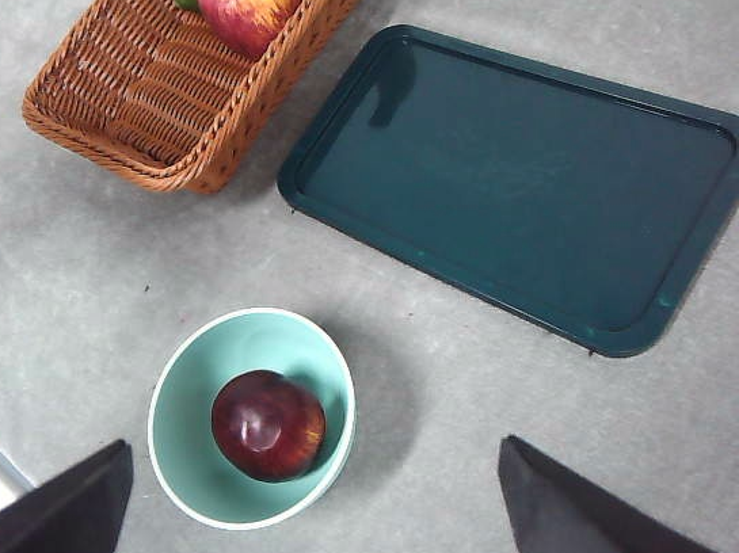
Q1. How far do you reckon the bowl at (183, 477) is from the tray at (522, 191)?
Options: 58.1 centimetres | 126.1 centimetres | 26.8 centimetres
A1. 26.8 centimetres

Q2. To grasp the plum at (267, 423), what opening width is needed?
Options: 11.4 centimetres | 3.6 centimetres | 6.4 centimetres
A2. 6.4 centimetres

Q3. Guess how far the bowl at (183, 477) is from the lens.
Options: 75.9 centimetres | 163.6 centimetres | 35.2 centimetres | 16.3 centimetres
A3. 35.2 centimetres

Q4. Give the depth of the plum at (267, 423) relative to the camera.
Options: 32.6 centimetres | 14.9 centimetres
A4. 32.6 centimetres

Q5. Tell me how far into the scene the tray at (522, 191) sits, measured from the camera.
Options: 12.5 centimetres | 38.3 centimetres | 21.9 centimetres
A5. 38.3 centimetres

